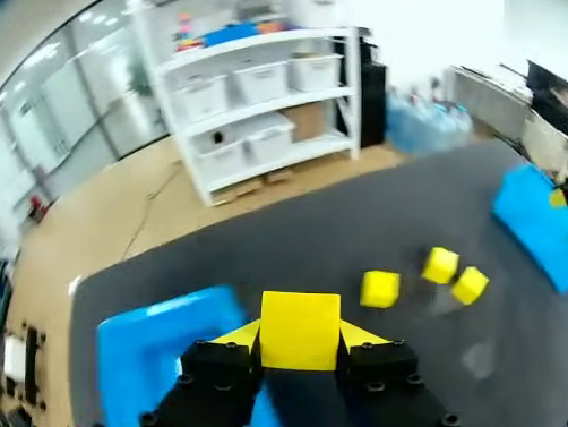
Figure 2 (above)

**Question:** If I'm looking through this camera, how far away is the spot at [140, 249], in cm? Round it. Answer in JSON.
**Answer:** {"value_cm": 133}

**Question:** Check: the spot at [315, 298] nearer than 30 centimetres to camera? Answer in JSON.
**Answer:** {"value": true}

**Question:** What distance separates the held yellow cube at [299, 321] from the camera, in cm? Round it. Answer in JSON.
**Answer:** {"value_cm": 12}

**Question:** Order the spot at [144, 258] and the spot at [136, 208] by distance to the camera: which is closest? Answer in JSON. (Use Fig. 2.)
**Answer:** {"value": "spot at [144, 258]"}

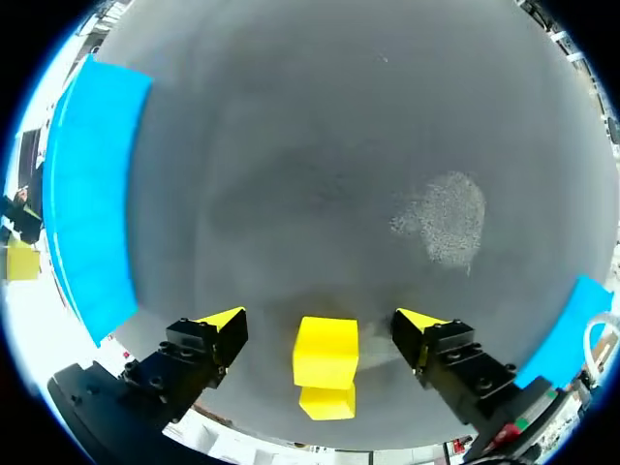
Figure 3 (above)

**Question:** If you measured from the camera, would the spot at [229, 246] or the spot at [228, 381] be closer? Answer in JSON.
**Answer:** {"value": "spot at [229, 246]"}

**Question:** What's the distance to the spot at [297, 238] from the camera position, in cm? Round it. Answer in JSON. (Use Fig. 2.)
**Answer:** {"value_cm": 33}

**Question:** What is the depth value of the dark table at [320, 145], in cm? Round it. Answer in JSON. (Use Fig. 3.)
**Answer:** {"value_cm": 9}

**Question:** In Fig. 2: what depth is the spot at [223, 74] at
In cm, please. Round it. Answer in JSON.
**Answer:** {"value_cm": 110}

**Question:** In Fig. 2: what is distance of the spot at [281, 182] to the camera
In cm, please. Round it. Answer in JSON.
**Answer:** {"value_cm": 158}

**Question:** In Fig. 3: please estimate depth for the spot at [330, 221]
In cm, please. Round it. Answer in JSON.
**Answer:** {"value_cm": 10}

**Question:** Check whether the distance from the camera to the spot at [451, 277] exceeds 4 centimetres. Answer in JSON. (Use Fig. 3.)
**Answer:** {"value": true}

